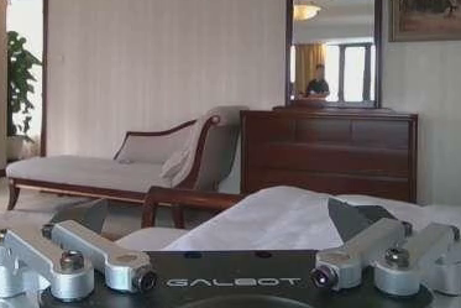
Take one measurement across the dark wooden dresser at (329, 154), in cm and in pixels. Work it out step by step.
Physical span ≈ 111.3 cm
Edge pixels: (242, 153), (416, 156)
Span in the image = √((416 − 242)² + (156 − 153)²) = 174 px
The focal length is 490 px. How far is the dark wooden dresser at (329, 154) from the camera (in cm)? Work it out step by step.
Depth = focal length × physical span ÷ span in the image = 490 × 111.3 ÷ 174 = 313.4 cm
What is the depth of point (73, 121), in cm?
448.3
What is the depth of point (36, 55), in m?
5.115
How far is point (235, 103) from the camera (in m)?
3.898
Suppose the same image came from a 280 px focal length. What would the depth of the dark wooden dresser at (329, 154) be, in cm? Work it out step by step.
Depth = focal length × physical span ÷ span in the image = 280 × 111.3 ÷ 174 = 179.1 cm
